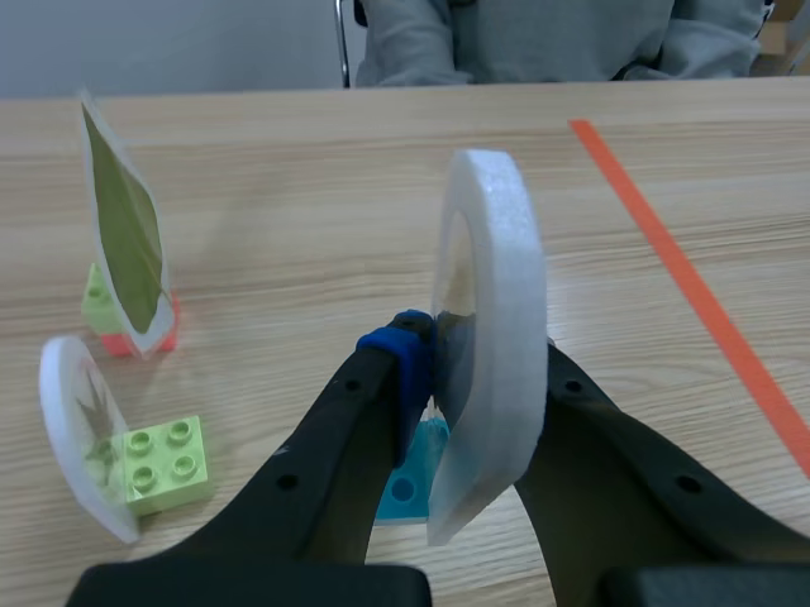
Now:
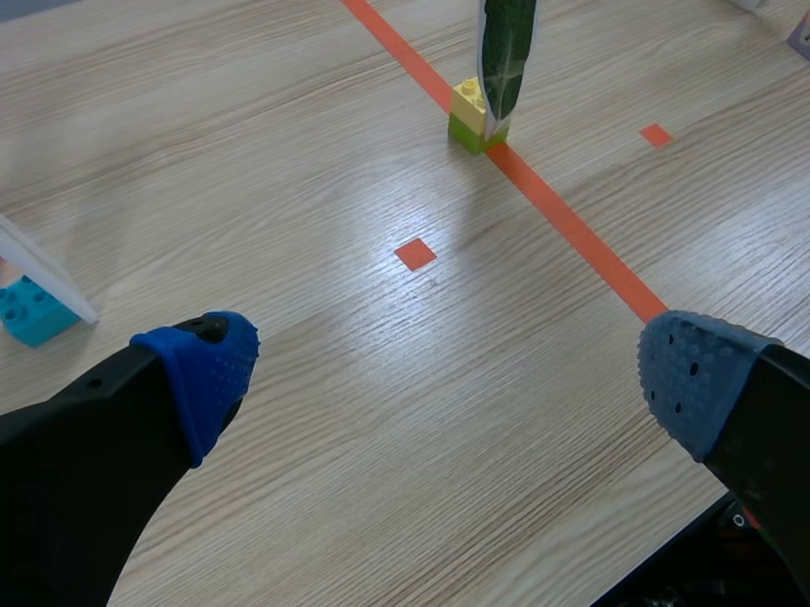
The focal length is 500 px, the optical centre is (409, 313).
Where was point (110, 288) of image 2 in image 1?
[266, 439]
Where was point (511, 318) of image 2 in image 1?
out of view
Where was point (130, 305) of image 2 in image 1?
hidden
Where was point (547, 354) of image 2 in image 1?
out of view
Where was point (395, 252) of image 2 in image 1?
hidden
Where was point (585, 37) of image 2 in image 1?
out of view
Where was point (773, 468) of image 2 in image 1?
on the gripper
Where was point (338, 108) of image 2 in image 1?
[577, 285]
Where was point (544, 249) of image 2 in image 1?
out of view
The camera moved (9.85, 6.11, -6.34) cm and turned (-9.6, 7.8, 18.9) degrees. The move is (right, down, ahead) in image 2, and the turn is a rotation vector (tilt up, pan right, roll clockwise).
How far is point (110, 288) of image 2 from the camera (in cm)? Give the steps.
Match in image 1: (266, 439)
Lens distortion: small
Without the rotation = (266, 439) rotated by (9.6, -7.8, -18.9) degrees = (233, 408)
Parallax in x = 233 - 110 = 123 px
Pixels from centre = 233 - 409 = -176 px
Depth = (focal length * move right - pixels from centre * move ahead) / parallax = (500 * 9.85 - (-176) * (-6.34)) / 123 = (4925 - 1115.84) / 123 = 3809.16 / 123 = 31.0 cm
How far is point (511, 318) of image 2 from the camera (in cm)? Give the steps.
Match in image 1: out of view, so can't triangulate
Depth ~ 29.9 cm
